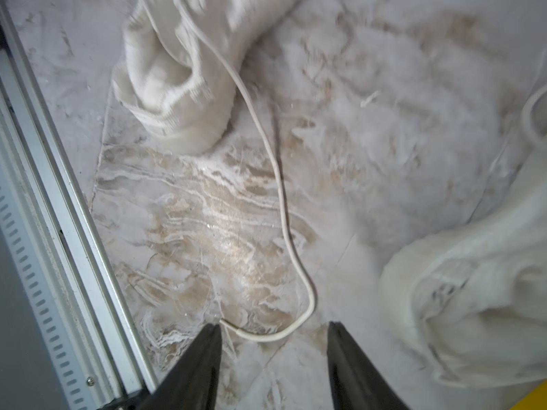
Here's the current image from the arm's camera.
Need depth of point (140,253) from the camera. In cm, please. Answer: about 24.8 centimetres
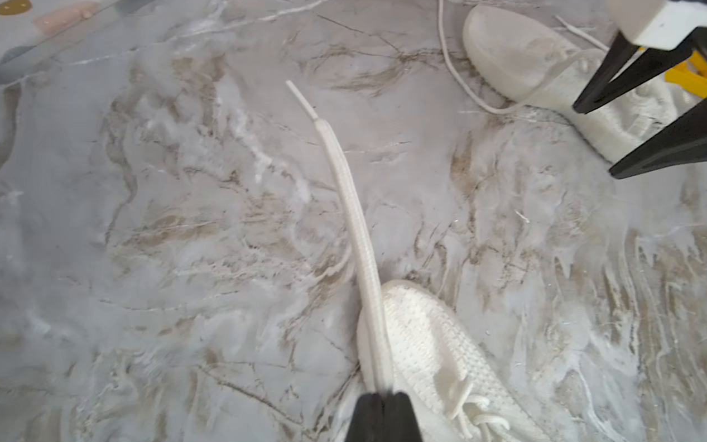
Need depth of point (46,223) from the camera. In cm, please. Answer: about 31.8 centimetres
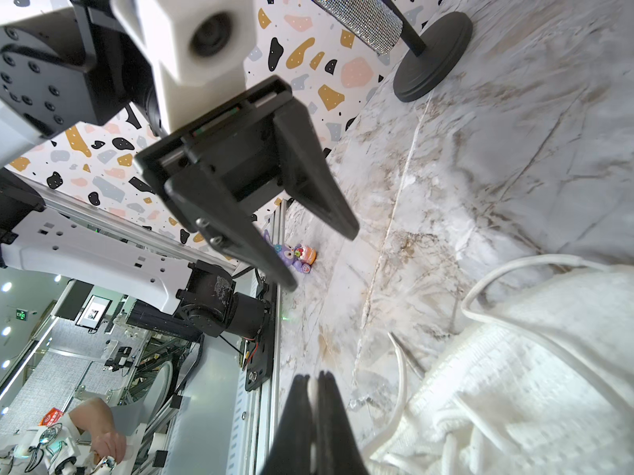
Need depth of point (290,106) from the camera. In cm, please. Answer: about 14.9 centimetres
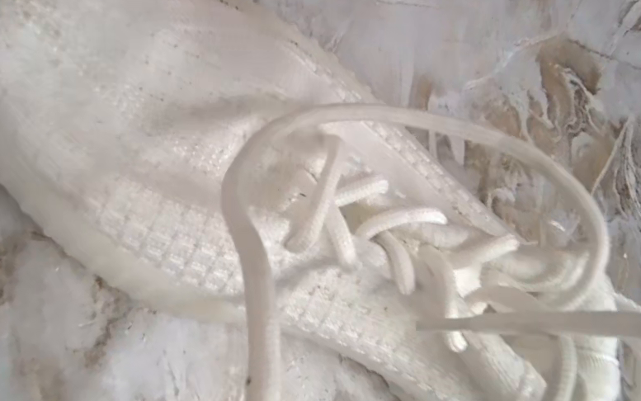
Need depth of point (489,310) from the camera. In cm, please. Answer: about 16.8 centimetres
